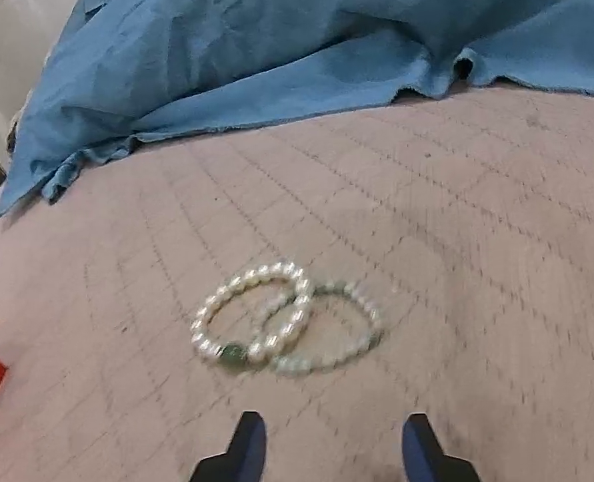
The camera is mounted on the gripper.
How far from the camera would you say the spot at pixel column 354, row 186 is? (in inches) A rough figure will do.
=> 11 inches
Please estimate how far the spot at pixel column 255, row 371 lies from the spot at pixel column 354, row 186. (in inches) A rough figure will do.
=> 5 inches
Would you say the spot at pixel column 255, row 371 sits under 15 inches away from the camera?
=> Yep
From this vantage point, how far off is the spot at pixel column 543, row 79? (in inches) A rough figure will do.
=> 12 inches
